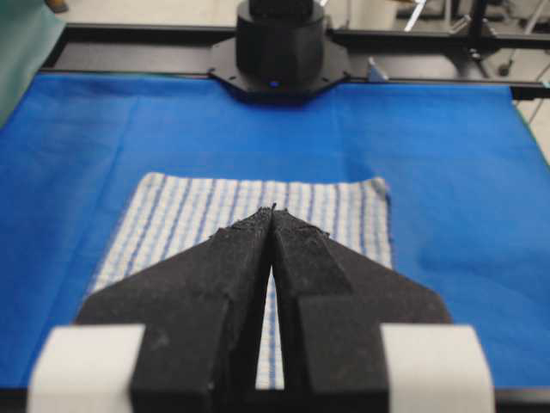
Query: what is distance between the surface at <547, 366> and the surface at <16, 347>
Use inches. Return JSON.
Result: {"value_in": 3}
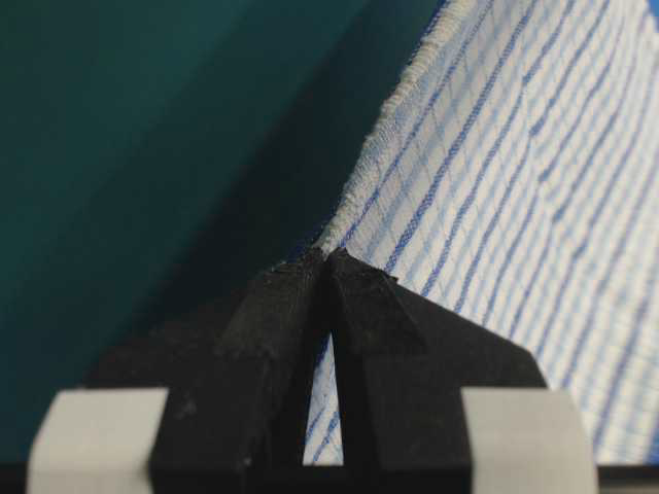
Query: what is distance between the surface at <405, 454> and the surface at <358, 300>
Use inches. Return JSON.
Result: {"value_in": 2}
